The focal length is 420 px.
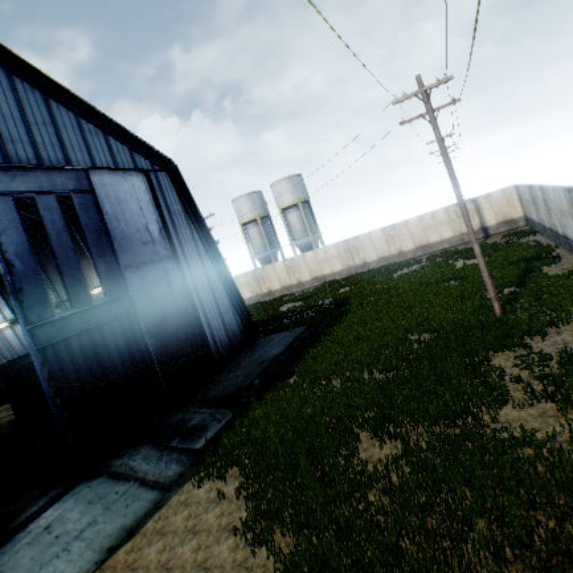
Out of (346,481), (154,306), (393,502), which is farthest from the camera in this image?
(154,306)

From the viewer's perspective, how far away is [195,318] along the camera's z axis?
829 inches

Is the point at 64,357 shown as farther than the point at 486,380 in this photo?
Yes

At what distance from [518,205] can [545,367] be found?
28718 mm

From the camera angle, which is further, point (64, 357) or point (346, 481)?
point (64, 357)

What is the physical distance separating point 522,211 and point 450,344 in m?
26.7

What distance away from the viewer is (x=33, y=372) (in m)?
24.7

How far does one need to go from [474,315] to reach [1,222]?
17716mm

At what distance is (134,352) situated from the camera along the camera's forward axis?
674 inches

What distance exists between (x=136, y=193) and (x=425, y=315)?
1454 centimetres

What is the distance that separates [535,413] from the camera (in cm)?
1010

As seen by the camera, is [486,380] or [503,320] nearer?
[486,380]

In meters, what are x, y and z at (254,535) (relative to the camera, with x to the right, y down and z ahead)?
(-0.66, 5.10, 9.33)

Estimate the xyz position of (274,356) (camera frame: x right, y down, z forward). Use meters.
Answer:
(-0.56, 3.22, 20.42)

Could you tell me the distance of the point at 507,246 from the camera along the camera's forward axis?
28806 millimetres

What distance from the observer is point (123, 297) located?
17282 millimetres

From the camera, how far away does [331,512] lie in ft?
29.0

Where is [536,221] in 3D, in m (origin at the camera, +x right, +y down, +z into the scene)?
(17.99, -4.75, 29.99)

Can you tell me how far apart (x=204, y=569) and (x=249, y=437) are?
4754 mm

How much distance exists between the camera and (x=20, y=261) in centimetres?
1379

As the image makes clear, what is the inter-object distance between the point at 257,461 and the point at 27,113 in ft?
48.4

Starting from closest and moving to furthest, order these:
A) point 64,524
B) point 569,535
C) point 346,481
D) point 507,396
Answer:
point 569,535
point 346,481
point 507,396
point 64,524

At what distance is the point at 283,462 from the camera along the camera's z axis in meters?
11.5
